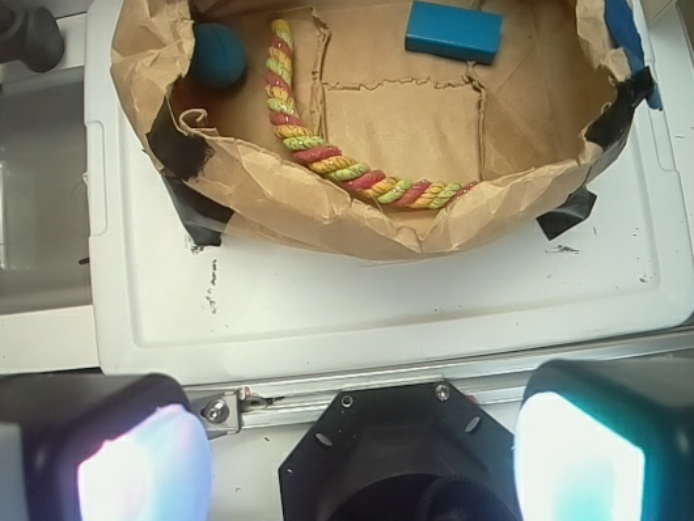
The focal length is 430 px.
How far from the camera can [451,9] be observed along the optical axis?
28.1 cm

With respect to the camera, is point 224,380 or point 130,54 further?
point 224,380

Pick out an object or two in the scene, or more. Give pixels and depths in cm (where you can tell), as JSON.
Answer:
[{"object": "blue block", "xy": [453, 30], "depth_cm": 28.0}, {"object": "striped rope", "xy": [341, 165]}, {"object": "paper bag", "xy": [341, 208], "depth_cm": 16.8}]

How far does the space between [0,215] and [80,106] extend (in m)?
0.13

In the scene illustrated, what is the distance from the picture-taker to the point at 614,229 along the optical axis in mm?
287

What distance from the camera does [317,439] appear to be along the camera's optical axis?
0.840ft

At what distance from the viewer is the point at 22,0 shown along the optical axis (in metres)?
0.31

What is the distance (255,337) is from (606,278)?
0.24 metres

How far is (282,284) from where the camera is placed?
29.0 cm

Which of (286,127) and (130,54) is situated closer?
(130,54)

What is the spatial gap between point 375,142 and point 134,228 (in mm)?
178

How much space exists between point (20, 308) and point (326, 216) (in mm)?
300

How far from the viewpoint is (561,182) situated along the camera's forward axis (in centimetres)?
17.3

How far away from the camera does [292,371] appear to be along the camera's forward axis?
0.936ft

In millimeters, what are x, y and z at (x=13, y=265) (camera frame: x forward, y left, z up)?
(365, 296, -5)

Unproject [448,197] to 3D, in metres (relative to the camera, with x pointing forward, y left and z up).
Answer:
(0.269, -0.063, 0.040)

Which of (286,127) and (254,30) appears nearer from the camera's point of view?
(286,127)

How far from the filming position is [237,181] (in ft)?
0.58
